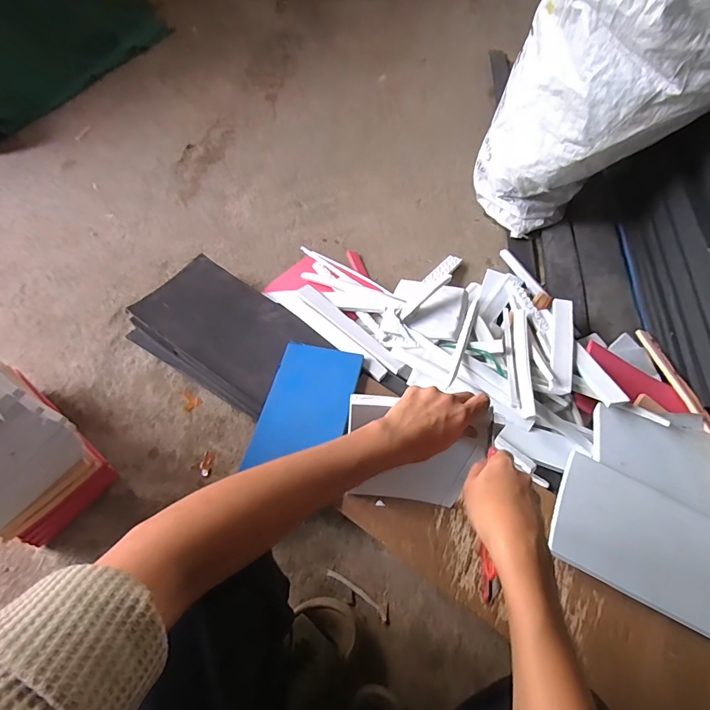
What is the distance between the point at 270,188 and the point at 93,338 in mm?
625

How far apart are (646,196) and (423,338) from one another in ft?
2.703

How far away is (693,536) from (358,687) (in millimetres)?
551

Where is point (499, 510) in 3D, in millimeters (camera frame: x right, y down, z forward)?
(113, 122, 320)

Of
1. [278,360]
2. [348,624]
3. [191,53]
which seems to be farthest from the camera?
[191,53]

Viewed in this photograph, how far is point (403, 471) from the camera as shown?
669 millimetres

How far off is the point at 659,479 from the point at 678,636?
0.225 m

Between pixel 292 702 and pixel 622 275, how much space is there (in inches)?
43.26

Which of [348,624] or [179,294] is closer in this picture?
[348,624]

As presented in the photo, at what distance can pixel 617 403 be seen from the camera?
2.259 ft

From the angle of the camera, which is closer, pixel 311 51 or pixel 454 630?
pixel 454 630

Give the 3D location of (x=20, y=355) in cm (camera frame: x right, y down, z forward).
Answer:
(-68.9, 0.2, 86.9)

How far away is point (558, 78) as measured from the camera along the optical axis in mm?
840

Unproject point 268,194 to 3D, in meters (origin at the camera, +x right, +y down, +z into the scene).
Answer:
(-0.243, -0.452, 1.191)

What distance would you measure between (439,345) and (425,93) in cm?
114.8

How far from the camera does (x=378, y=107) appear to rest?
1.465m

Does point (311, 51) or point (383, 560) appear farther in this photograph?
point (311, 51)

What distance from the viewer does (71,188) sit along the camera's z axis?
45.31 inches

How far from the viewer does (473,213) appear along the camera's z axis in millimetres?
1157

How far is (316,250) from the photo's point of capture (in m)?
1.050

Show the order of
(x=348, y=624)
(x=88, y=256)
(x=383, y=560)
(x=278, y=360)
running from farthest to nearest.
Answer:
(x=88, y=256)
(x=278, y=360)
(x=383, y=560)
(x=348, y=624)

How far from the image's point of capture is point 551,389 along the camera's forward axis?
714 millimetres

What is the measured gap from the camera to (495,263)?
41.40 inches
